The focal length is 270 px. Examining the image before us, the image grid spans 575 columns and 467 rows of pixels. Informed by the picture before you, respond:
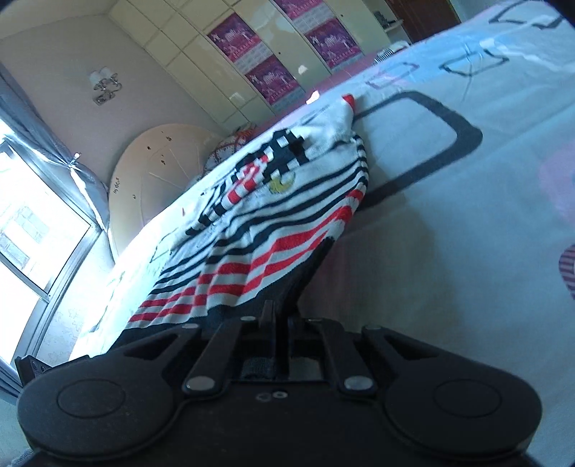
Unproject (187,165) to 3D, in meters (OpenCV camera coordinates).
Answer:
(-0.786, -0.658, 2.039)

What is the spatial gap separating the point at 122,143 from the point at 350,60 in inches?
88.89

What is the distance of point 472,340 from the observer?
0.12m

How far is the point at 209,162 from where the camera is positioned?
215.7 cm

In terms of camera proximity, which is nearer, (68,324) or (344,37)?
(68,324)

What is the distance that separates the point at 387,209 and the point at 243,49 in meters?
2.82

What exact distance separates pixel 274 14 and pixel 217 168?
2.28 meters

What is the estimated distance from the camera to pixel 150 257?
697 millimetres

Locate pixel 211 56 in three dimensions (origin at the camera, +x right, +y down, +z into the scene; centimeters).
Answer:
(-74.9, -198.4, 224.0)

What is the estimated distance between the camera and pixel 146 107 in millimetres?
1932

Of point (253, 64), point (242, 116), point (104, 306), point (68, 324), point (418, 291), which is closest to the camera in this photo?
point (418, 291)

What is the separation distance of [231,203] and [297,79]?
100.27 inches

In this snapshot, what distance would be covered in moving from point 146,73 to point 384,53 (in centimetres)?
224.7

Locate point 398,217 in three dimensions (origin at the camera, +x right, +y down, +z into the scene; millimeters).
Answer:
(102, -25, 222)

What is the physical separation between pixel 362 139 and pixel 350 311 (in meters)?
0.27

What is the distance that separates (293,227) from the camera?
1.000 ft

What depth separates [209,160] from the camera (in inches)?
84.50

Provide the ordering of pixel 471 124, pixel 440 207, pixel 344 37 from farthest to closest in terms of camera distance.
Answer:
pixel 344 37
pixel 471 124
pixel 440 207

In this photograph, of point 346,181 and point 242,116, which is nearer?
point 346,181

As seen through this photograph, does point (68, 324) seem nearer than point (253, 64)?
Yes

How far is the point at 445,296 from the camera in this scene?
0.498ft

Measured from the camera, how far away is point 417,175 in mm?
238

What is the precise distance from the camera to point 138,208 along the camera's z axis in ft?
4.91
